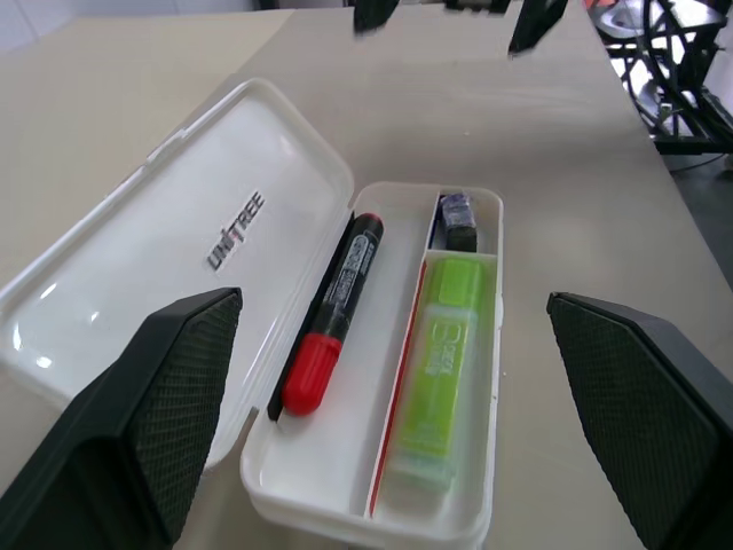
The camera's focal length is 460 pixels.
Input: In this image, is the red marker near (316, 358) narrower than 3 centimetres? True or false?
Output: true
